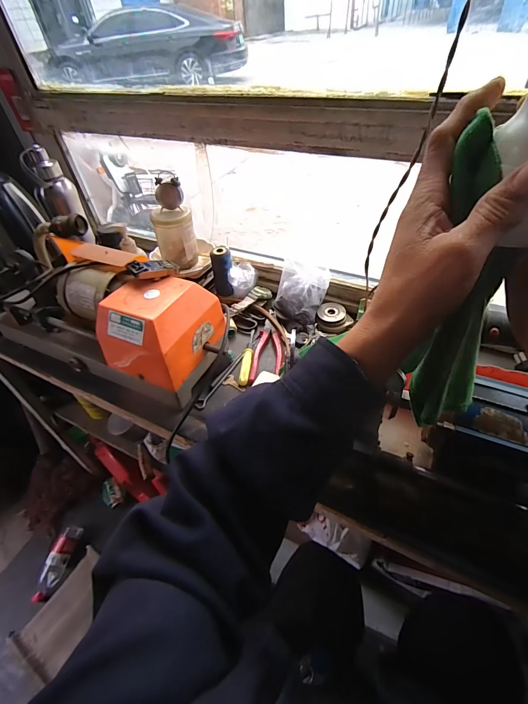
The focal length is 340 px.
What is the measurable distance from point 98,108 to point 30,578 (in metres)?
1.259

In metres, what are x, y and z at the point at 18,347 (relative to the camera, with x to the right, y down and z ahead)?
(-0.499, -0.009, 0.686)

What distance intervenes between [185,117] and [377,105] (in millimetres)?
312

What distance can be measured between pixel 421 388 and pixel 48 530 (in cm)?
125.8

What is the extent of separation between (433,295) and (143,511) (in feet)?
0.821

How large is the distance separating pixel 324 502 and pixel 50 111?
87.9 centimetres

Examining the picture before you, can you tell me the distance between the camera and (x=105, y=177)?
201.5cm

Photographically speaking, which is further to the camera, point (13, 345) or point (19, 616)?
point (19, 616)

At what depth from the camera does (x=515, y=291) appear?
0.818 ft

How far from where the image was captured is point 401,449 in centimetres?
44.0

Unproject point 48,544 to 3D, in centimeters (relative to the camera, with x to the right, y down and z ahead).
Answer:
(-67.9, 60.7, 106.1)

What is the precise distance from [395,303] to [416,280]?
0.020 metres

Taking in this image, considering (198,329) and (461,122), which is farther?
(198,329)

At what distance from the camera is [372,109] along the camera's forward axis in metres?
0.449

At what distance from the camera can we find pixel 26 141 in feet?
2.534

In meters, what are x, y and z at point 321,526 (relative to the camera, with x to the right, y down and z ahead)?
(0.111, 0.340, 0.656)

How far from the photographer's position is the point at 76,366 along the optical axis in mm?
594

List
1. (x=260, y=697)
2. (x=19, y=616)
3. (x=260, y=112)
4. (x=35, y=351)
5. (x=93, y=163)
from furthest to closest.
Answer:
(x=93, y=163)
(x=19, y=616)
(x=35, y=351)
(x=260, y=112)
(x=260, y=697)

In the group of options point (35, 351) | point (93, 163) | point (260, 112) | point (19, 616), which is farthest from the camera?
point (93, 163)

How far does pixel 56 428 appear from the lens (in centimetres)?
106.0

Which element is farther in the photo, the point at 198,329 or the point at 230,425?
the point at 198,329

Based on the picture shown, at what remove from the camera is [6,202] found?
65.4 cm

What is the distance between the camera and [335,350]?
24.8 cm
